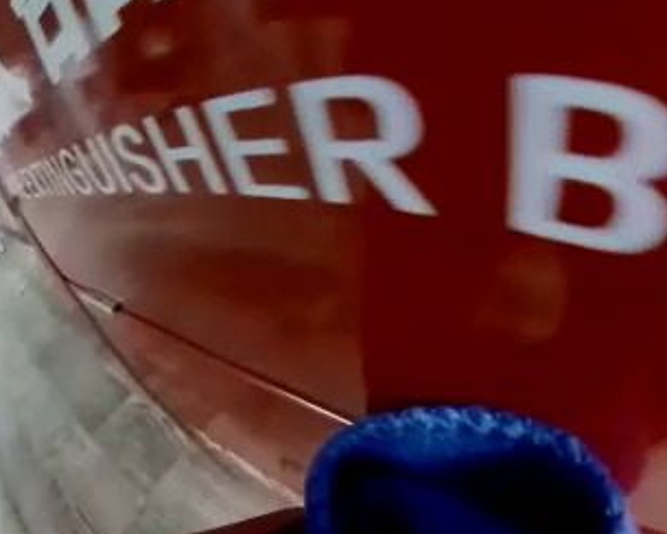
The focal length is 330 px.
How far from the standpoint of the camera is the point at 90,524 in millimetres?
310

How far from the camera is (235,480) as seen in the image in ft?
1.137

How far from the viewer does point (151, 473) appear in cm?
36.8

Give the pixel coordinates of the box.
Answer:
[515,44]

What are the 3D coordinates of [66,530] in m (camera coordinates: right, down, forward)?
(-0.396, 0.352, 0.301)

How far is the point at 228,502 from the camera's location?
0.324 m

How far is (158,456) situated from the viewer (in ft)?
1.278

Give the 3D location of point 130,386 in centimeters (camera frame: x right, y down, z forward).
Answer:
(-37.0, 19.9, 51.4)

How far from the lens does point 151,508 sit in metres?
0.325

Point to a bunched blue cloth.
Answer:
(473,526)

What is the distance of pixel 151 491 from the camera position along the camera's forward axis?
13.61 inches

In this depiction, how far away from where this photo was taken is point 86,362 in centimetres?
59.3
